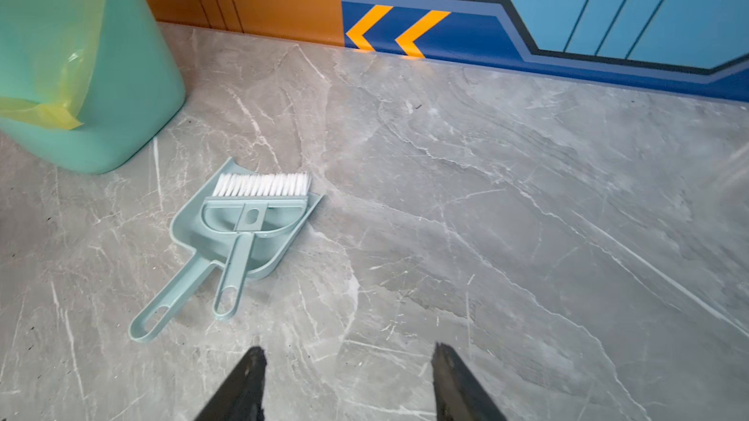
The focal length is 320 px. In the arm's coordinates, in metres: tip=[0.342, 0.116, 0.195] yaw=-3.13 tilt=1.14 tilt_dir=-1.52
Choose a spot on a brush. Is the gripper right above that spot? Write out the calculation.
Brush: at (261, 187)
Going straight down, the gripper lands at: (366, 413)
Gap right in the picture: about -0.108 m
Gap up in the picture: about 0.198 m
Picture right, in the arm's axes = (cos(yaw), sin(yaw)) = (cos(-3.13), sin(-3.13)) = (-1.000, -0.012)
Picture up, in the arm's axes = (-sin(yaw), cos(yaw)) = (0.012, -1.000)
Move = gap right * picture right + gap up * picture up = -0.108 * (-1.000, -0.012) + 0.198 * (0.012, -1.000) = (0.110, -0.197) m
Goal = tip + move = (0.342, 0.116) + (0.110, -0.197) = (0.452, -0.081) m
Length of the move = sqrt(0.110^2 + (-0.197)^2) = 0.226 m
Lined up (within 0.02 m)? 0.226 >= 0.02, so no
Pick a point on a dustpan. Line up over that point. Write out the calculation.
Dustpan: at (199, 248)
Going straight down, the gripper lands at: (366, 413)
Gap right in the picture: about -0.157 m
Gap up in the picture: about 0.128 m
Picture right, in the arm's axes = (cos(yaw), sin(yaw)) = (cos(-3.13), sin(-3.13)) = (-1.000, -0.012)
Picture up, in the arm's axes = (-sin(yaw), cos(yaw)) = (0.012, -1.000)
Move = gap right * picture right + gap up * picture up = -0.157 * (-1.000, -0.012) + 0.128 * (0.012, -1.000) = (0.159, -0.126) m
Goal = tip + move = (0.342, 0.116) + (0.159, -0.126) = (0.501, -0.010) m
Length of the move = sqrt(0.159^2 + (-0.126)^2) = 0.203 m
Lined up already (within 0.02 m)? 0.203 >= 0.02, so no
